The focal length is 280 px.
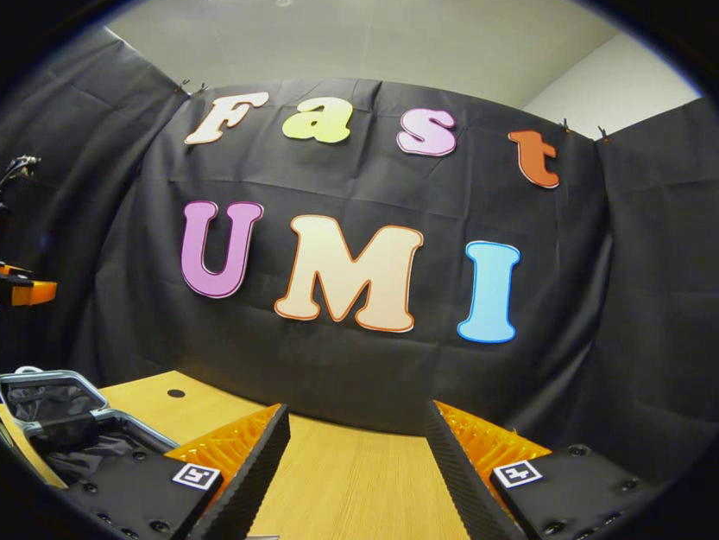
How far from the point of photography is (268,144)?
0.83m

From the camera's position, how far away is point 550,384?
0.70m

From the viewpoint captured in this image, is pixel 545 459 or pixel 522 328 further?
pixel 522 328

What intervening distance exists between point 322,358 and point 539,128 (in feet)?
4.34

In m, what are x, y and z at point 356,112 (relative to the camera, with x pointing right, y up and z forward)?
(-0.014, 0.650, 0.852)

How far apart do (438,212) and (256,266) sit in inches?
21.85

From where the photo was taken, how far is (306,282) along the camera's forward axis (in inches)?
28.65

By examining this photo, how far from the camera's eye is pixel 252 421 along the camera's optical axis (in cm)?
11.5

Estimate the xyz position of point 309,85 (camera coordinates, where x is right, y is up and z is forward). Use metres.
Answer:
(-0.210, 0.883, 0.901)

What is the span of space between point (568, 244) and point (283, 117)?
44.95 inches

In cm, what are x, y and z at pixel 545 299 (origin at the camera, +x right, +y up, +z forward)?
(57.7, -9.4, 70.8)

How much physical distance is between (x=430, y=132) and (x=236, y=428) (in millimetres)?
1017

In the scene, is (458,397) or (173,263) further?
(173,263)

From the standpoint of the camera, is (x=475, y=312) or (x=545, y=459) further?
(x=475, y=312)

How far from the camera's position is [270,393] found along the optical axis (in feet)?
2.32

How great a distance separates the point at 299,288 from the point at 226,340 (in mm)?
289

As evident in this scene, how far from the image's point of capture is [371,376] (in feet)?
2.27

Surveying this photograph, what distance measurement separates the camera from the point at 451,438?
0.10 m

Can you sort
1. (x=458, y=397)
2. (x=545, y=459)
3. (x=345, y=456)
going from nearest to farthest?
(x=545, y=459) → (x=345, y=456) → (x=458, y=397)

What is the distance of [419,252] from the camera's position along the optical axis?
2.459ft

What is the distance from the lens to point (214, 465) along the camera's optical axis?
6.9cm

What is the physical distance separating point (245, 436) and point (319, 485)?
514 millimetres

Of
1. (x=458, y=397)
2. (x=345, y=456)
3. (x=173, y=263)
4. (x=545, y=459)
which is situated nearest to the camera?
(x=545, y=459)
